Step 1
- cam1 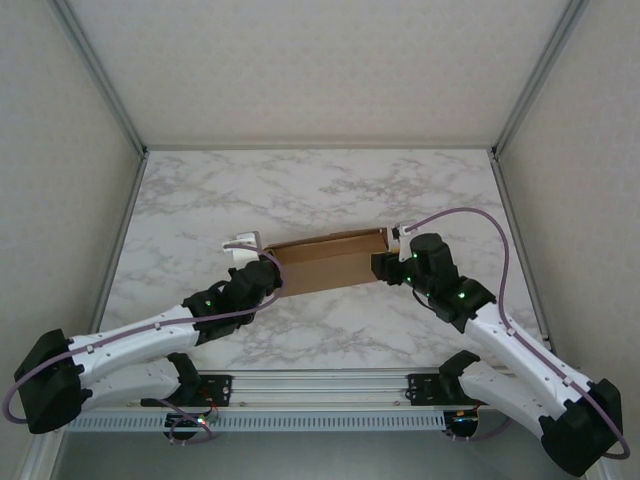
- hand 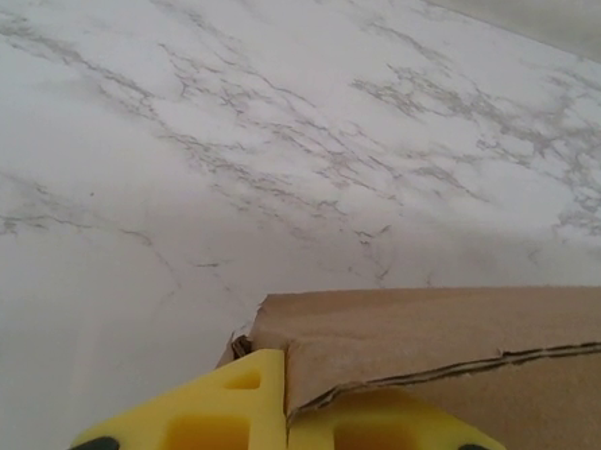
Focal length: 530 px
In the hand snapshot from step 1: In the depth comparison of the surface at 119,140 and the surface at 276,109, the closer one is the surface at 119,140.
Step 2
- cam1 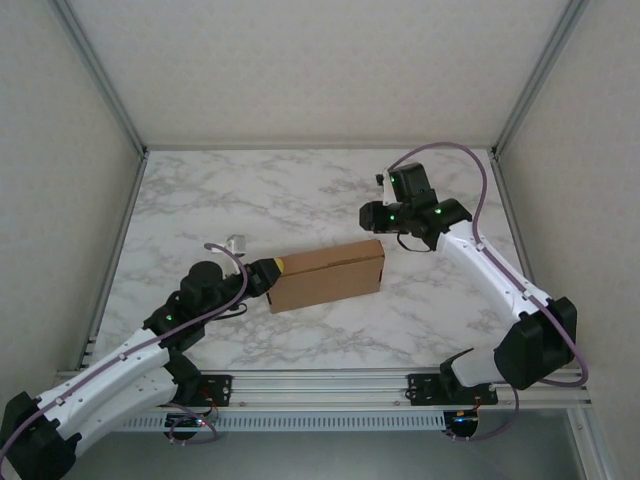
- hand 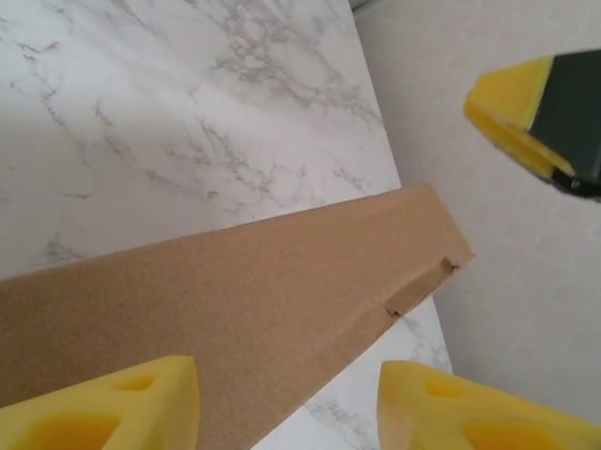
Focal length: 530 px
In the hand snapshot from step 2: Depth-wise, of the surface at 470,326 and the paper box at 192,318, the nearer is the paper box at 192,318.
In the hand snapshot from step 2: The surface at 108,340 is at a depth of 0.13 m.
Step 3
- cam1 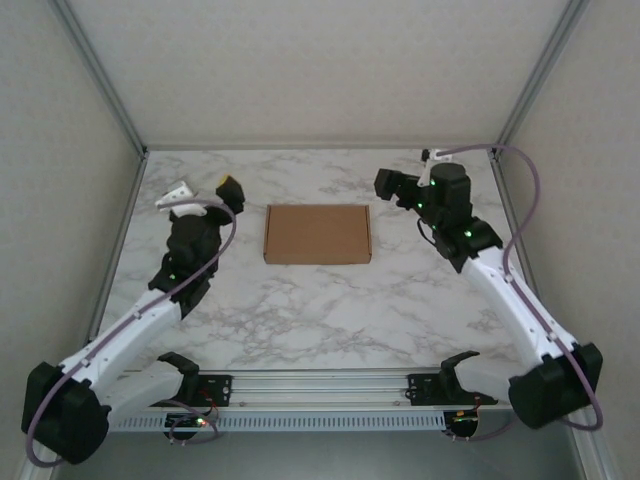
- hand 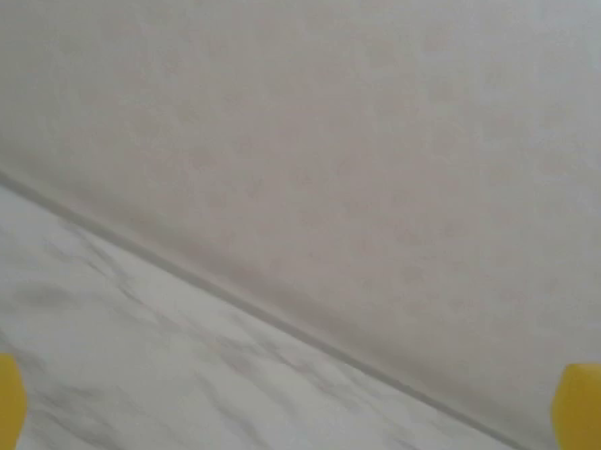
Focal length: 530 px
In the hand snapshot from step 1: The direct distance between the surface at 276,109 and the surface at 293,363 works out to 0.32 m.
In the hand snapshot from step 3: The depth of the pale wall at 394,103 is 0.49 m.
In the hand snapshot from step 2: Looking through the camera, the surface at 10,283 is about 0.12 m away.
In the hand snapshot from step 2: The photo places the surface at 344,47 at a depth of 0.75 m.
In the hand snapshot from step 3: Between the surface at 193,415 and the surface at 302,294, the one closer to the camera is the surface at 193,415.
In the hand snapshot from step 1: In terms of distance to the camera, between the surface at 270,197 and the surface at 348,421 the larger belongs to the surface at 270,197.
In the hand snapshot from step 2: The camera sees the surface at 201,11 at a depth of 0.47 m.
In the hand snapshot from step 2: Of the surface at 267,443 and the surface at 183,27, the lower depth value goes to the surface at 267,443.
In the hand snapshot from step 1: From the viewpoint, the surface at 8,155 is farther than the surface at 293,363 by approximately 0.20 m.
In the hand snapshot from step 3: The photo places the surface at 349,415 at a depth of 0.54 m.
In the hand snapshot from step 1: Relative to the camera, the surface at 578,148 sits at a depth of 0.50 m.
